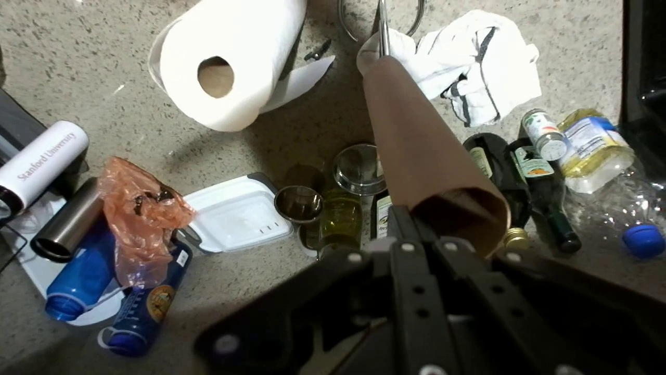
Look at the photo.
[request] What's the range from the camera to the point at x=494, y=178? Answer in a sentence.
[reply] Its depth is about 639 mm.
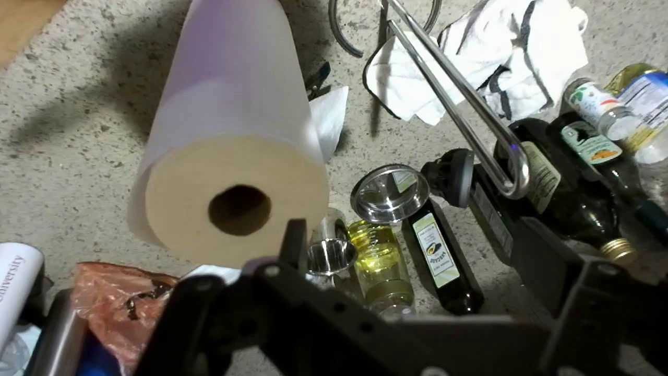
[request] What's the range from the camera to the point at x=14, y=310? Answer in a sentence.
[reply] Its depth is about 571 mm.
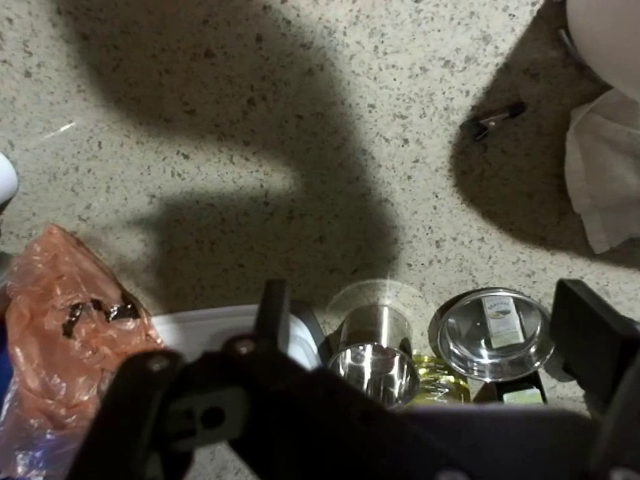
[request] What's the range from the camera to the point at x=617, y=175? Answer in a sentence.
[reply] Its depth is about 440 mm.
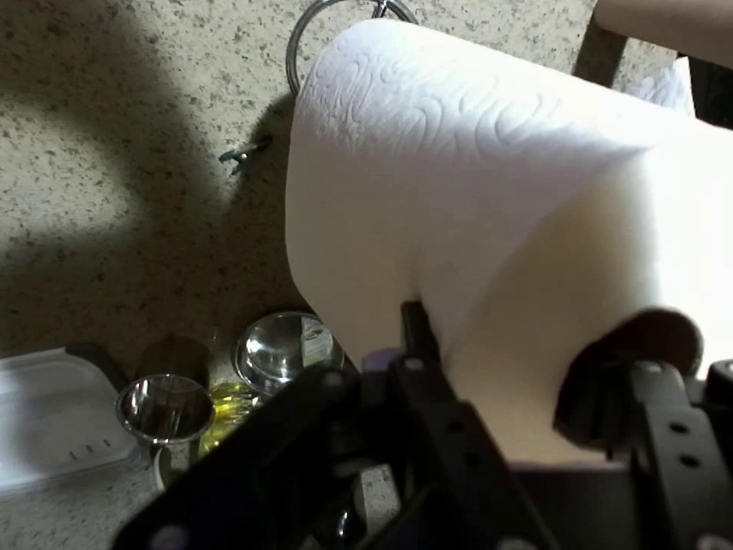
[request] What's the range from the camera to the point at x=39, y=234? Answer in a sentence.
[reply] Its depth is about 591 mm.
